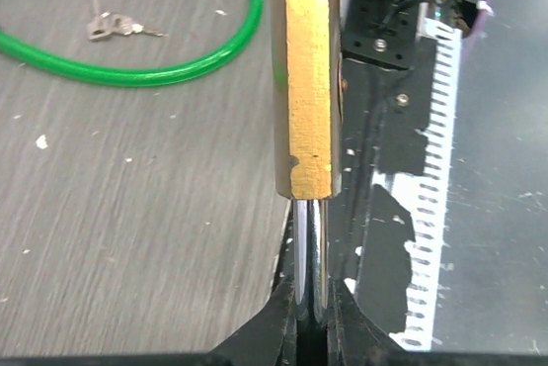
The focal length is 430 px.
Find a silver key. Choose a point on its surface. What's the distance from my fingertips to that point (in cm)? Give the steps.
Where the fingertips would meet: at (309, 282), depth ≈ 14.9 cm
Silver key: at (125, 26), depth ≈ 35.0 cm
Forward = object depth − fingertip depth = 35.0 − 14.9 = 20.1 cm
Right of the fingertips ≈ -15.6 cm
Down from the fingertips ≈ -18.6 cm
Distance = √(forward² + right² + down²) = √(20.1² + (-15.6)² + (-18.6)²) = 31.5 cm
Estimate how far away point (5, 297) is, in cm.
28.4
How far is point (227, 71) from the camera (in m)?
0.36
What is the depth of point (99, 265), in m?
0.30
